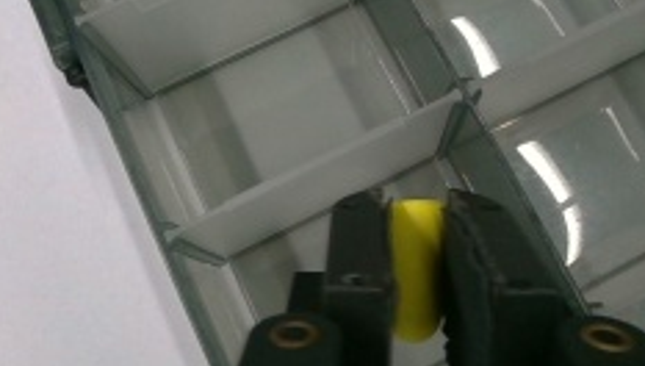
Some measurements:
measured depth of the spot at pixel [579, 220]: 147 mm
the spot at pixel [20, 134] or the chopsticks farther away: no chopsticks in view
